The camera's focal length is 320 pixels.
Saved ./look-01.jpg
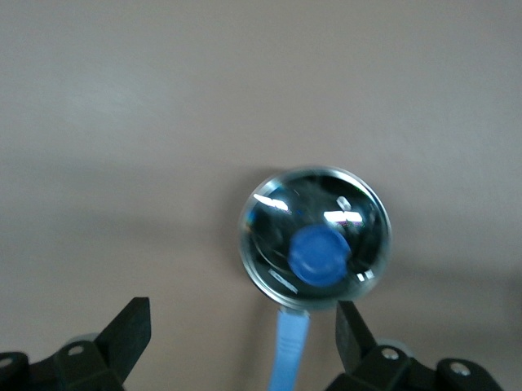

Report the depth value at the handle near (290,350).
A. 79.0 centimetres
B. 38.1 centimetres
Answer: B
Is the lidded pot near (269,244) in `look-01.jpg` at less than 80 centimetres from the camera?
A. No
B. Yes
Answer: B
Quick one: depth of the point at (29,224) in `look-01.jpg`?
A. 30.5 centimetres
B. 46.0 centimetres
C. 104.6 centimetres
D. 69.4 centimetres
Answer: B
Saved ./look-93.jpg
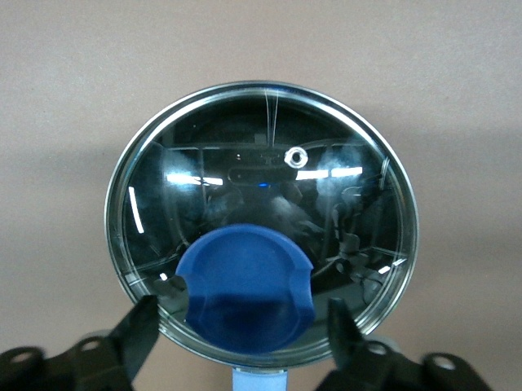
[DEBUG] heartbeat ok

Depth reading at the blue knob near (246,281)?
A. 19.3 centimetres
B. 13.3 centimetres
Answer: B
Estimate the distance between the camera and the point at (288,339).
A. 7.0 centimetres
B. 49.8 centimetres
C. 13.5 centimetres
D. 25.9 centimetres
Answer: C
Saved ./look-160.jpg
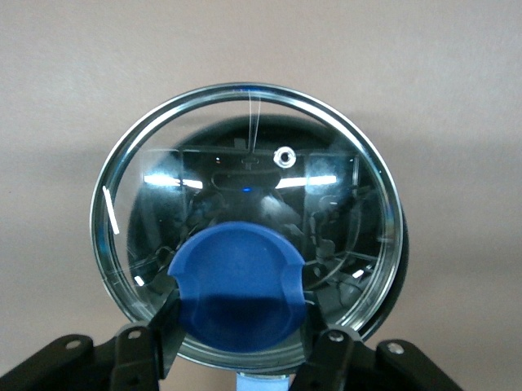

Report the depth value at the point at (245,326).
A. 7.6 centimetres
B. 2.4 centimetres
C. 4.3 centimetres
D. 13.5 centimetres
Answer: D
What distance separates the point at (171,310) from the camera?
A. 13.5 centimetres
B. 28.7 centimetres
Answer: A
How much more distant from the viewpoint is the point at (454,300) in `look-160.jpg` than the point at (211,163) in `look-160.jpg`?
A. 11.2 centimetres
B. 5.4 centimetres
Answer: A
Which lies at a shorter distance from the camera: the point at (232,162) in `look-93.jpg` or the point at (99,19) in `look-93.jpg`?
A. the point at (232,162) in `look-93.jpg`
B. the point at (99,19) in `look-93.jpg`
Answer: A
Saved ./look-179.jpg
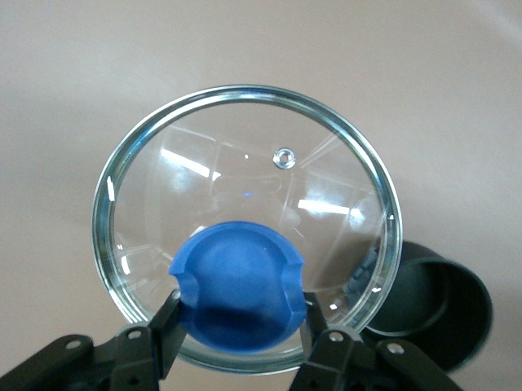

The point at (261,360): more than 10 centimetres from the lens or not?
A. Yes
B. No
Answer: A
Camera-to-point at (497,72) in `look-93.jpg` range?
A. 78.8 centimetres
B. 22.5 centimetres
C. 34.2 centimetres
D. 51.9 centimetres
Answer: B
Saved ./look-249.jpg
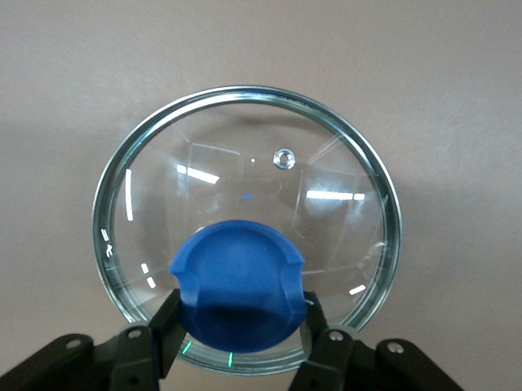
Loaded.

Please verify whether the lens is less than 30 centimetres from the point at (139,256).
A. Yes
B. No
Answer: A
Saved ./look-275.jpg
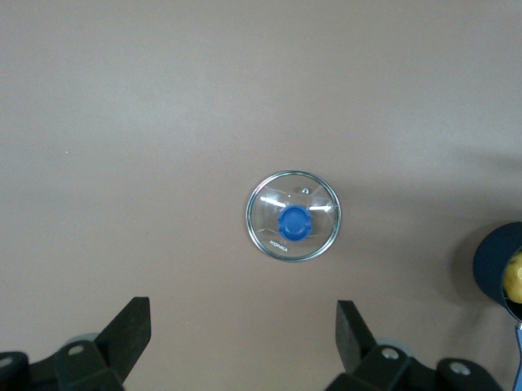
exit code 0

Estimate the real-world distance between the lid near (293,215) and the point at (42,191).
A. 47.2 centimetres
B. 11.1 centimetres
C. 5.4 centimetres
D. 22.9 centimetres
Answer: A
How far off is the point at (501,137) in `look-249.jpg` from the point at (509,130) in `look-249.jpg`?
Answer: 0.8 centimetres
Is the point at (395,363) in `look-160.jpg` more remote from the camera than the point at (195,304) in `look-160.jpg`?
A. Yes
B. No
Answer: B
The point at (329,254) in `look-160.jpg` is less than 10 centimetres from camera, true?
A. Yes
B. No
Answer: B
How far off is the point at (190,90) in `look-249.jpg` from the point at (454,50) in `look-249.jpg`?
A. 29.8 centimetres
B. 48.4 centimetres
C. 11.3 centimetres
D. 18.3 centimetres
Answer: D
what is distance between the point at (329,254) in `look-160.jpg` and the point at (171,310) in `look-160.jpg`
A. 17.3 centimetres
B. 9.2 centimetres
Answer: B
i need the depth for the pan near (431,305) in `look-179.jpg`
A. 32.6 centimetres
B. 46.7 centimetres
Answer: B
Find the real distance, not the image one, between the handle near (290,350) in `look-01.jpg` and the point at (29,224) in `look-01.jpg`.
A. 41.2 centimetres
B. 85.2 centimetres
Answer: A
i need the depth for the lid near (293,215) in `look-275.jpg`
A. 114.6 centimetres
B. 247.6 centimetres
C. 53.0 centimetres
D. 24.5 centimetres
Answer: C
